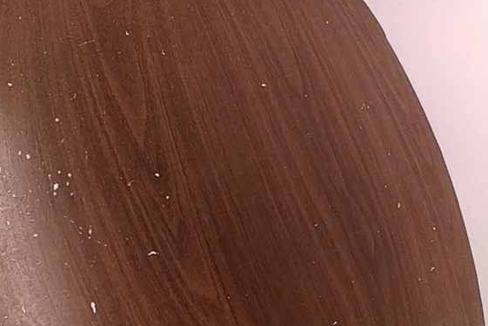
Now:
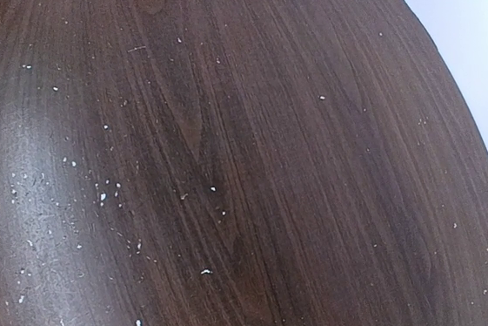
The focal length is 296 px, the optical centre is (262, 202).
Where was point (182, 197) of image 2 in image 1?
[128, 184]
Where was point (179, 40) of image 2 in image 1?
[127, 33]
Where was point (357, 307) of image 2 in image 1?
[299, 284]
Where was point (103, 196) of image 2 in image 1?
[55, 186]
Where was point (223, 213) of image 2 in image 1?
[167, 197]
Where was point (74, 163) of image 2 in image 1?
[28, 156]
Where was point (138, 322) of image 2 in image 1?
[93, 303]
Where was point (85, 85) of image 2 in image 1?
[38, 80]
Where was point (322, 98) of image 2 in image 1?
[263, 85]
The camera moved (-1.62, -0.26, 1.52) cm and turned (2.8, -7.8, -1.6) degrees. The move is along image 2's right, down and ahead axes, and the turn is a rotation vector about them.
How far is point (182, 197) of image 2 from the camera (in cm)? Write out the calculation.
Match in image 1: (128, 184)
Lens distortion: too large to triangulate
Estimated depth ≈ 23.1 cm
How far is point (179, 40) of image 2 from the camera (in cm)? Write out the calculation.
Match in image 1: (127, 33)
Lens distortion: too large to triangulate
Estimated depth ≈ 26.1 cm
